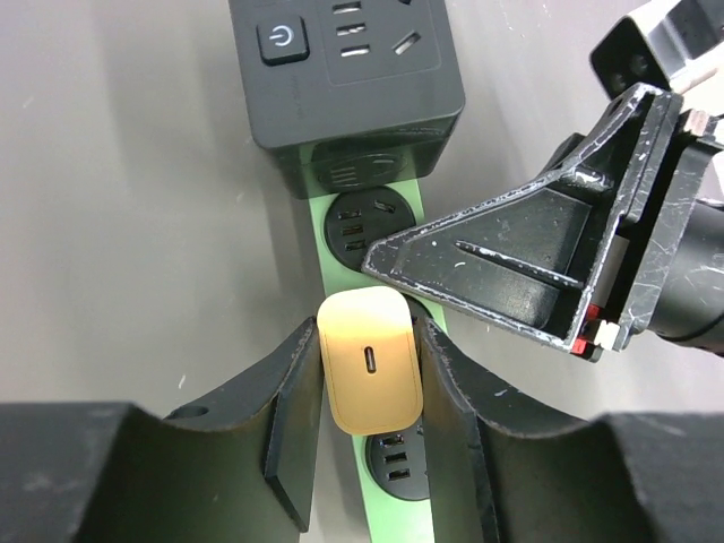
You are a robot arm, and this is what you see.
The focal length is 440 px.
Distance of the point at <119, 246> from the lens?
(A) 0.516 m
(B) 0.295 m
(C) 0.169 m
Answer: C
The point at <671, 96>: how much farther than the point at <264, 105>?
(A) 0.033 m
(B) 0.017 m
Answer: A
Checking: how far is the point at <79, 153> from my camera right now?
(A) 0.636 m
(B) 0.326 m
(C) 0.167 m
Answer: C
how much farther is the point at <236, 171> compared to the point at <28, 284>
(A) 0.043 m
(B) 0.030 m
Answer: A
